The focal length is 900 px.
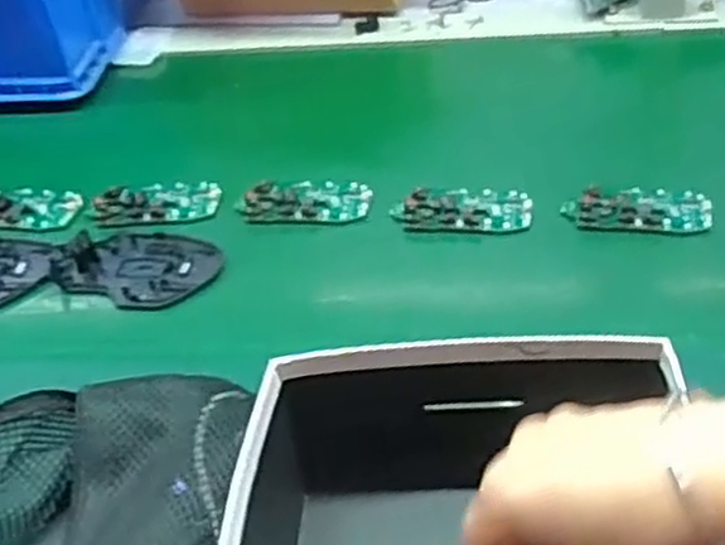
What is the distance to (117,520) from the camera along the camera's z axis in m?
0.420

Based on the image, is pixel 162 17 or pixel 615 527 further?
pixel 162 17

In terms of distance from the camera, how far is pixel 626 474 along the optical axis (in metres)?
0.279

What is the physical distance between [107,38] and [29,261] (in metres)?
0.300

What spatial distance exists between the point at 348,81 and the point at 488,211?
40.9 cm

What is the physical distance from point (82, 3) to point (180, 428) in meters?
0.510

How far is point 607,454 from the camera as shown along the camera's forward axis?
0.293 m

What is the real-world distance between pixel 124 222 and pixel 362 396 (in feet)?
0.936

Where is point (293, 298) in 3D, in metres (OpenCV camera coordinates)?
(-0.045, 0.017, 0.599)

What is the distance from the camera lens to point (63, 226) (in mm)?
686

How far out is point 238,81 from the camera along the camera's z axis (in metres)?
0.985

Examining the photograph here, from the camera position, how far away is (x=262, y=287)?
60.9 cm

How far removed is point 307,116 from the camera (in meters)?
1.003

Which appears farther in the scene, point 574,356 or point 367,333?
point 367,333

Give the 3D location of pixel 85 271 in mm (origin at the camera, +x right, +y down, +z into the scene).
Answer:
(-191, 0, 637)

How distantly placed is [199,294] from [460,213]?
7.32 inches

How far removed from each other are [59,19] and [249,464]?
1.723 ft

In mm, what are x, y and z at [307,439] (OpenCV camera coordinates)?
(-29, 88, 473)

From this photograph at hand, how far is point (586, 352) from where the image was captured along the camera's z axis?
41.2 centimetres

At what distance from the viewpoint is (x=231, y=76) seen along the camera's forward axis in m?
0.982

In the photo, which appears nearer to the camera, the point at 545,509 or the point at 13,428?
the point at 545,509

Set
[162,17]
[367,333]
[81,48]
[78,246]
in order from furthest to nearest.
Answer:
[162,17] > [81,48] > [78,246] > [367,333]

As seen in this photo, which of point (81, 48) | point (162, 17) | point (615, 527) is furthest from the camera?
point (162, 17)
